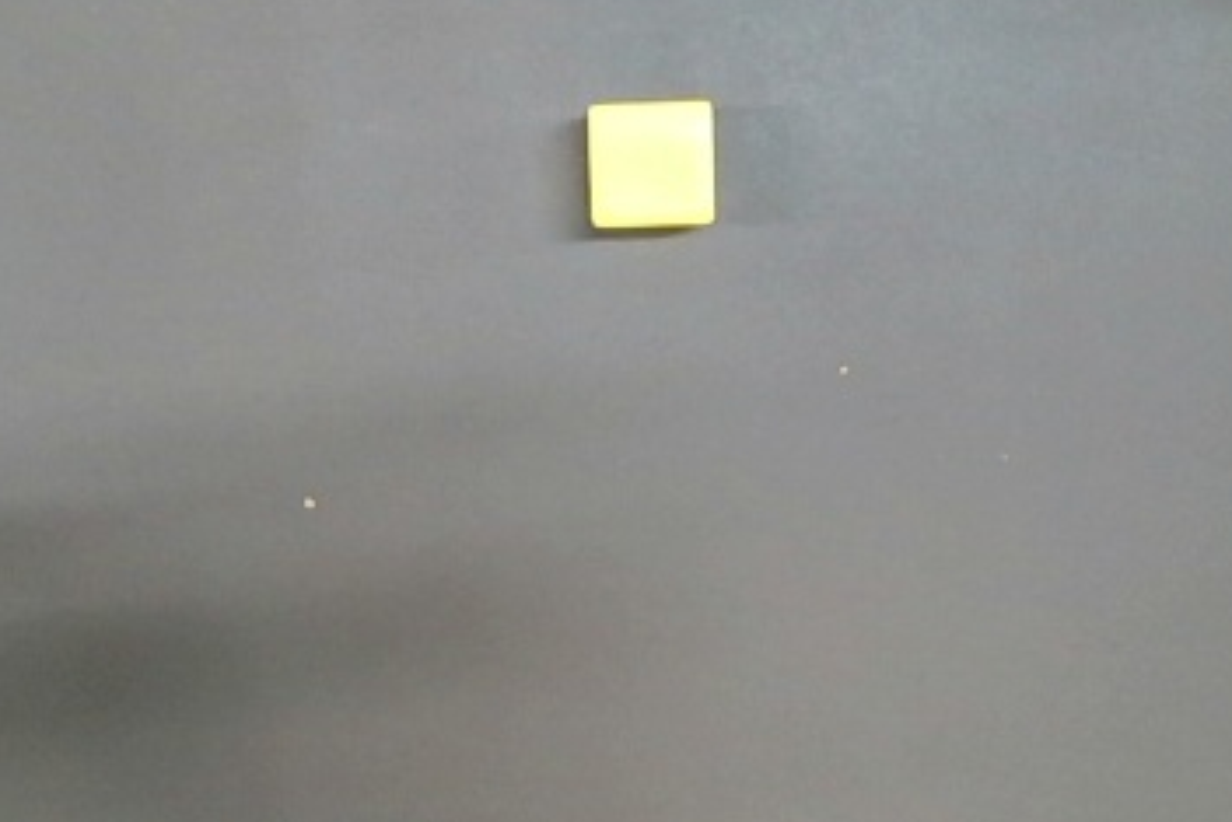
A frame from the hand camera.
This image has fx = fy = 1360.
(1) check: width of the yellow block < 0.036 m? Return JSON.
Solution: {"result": false}
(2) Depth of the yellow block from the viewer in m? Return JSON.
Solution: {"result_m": 0.546}
